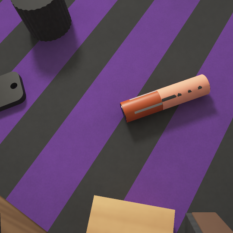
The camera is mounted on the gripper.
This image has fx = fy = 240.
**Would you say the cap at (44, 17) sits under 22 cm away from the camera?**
Yes

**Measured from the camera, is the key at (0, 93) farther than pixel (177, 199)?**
Yes

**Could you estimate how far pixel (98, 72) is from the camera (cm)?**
About 14 cm

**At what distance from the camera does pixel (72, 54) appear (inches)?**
About 6 in

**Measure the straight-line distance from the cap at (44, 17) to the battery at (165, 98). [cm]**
About 8 cm

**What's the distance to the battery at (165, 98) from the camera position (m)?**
About 0.11 m

